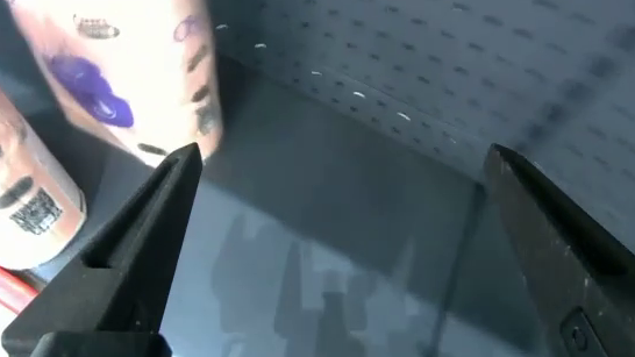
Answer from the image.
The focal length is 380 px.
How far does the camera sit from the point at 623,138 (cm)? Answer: 31.8
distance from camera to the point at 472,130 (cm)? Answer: 37.2
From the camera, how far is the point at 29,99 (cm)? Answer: 39.8
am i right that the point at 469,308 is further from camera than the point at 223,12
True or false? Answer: False.
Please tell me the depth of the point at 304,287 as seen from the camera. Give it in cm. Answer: 31.8
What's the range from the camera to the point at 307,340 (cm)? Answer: 29.6
